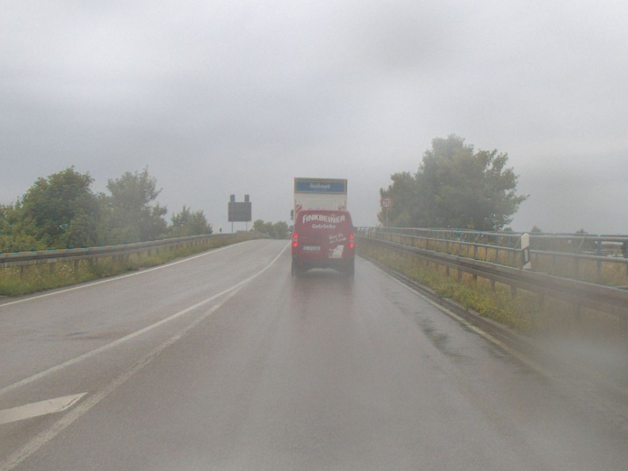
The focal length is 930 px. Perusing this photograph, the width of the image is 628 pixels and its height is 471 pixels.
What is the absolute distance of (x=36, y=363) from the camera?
1046cm

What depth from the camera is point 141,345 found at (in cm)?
1202

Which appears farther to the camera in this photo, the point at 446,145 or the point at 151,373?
the point at 446,145

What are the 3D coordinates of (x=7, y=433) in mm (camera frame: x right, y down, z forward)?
(-2283, 1408, 7028)

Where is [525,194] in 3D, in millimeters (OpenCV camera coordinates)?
(12320, -2281, 53610)

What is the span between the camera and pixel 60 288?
2244 cm

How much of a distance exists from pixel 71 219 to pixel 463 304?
92.6 ft

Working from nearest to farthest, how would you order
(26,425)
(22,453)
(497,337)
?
(22,453), (26,425), (497,337)

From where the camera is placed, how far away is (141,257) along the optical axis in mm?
34567

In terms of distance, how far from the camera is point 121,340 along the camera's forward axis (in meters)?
12.5

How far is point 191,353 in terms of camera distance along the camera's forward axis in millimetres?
11230

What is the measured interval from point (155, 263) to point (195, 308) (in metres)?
16.4

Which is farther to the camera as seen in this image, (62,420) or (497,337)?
(497,337)

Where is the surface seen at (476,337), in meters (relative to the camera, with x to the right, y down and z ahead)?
(2.67, 1.59, 15.15)

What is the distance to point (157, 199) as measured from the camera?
5952 centimetres

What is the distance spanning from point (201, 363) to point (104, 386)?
1550mm

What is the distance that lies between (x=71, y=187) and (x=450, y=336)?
3173 cm

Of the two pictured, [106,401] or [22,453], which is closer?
[22,453]

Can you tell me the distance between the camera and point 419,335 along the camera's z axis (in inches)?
518

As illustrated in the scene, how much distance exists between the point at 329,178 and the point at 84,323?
29832mm

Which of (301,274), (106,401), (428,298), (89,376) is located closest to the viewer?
(106,401)

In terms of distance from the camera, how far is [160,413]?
7667 mm

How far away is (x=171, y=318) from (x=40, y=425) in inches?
310
